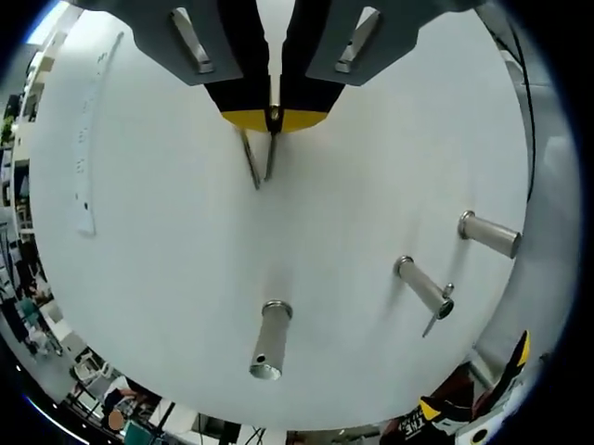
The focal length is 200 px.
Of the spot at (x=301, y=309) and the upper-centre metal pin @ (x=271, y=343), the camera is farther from the spot at (x=301, y=309).
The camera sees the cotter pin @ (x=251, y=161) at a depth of 12.3 centimetres.
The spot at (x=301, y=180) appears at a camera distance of 12.3 centimetres.
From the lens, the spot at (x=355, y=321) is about 14.3 centimetres away.
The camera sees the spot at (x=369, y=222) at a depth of 12.5 centimetres.
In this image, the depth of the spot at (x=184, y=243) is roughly 14.0 centimetres.
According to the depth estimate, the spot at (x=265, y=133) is 11.8 centimetres from the camera.
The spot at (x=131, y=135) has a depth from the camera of 12.5 centimetres.
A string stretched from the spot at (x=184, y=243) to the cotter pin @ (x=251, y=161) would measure 8.2 centimetres.
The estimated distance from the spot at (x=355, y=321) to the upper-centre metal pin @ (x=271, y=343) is 7.9 centimetres.
